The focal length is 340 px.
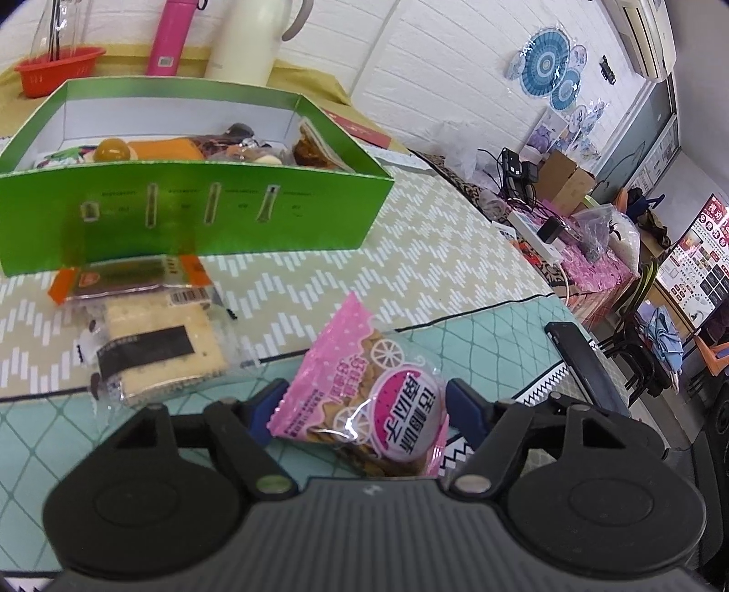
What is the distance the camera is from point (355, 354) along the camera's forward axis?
0.142 m

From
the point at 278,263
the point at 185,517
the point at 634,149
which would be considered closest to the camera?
the point at 185,517

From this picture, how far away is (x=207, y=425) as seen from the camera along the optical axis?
8.1cm

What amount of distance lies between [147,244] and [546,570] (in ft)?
0.731

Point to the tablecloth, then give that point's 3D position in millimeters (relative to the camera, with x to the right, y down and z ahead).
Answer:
(410,273), at (30, -25, 289)

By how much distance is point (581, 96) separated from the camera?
1.137m

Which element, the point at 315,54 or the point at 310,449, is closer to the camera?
the point at 310,449

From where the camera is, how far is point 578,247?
1.120 m

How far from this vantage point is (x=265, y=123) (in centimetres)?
34.0

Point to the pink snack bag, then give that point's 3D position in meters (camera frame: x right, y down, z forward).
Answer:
(360, 401), at (-0.006, 0.040, 0.134)

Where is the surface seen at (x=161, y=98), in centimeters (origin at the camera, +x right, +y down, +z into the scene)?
(-21.8, -20.8, 24.7)

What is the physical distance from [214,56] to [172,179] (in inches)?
20.79

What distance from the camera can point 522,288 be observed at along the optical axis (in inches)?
14.66

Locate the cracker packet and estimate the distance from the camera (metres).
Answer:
(155, 351), 0.132 metres

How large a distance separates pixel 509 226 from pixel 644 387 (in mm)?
1091

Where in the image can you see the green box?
[192,219]

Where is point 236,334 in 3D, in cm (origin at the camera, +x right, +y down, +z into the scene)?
(-7.6, 1.7, 17.5)

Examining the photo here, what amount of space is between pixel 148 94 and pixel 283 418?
13.31 inches

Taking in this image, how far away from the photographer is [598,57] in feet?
3.169

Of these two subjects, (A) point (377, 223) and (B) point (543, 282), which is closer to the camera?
(A) point (377, 223)

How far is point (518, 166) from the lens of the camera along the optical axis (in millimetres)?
1054
